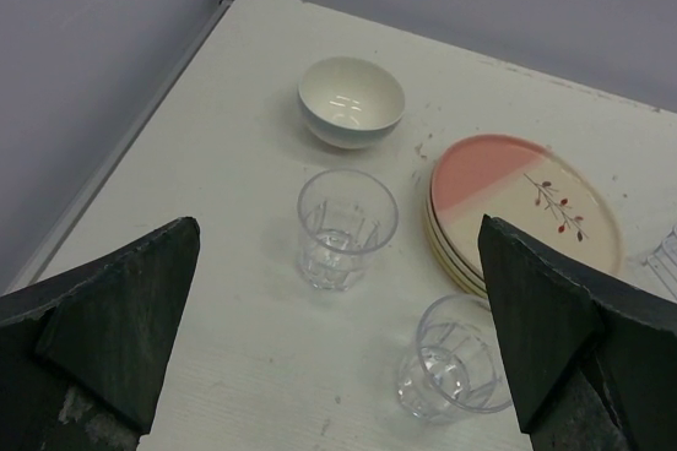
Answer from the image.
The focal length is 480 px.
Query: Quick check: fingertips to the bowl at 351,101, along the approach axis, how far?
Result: 13.4 inches
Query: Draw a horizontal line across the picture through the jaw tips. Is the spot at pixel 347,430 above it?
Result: no
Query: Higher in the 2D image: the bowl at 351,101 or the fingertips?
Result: the bowl at 351,101
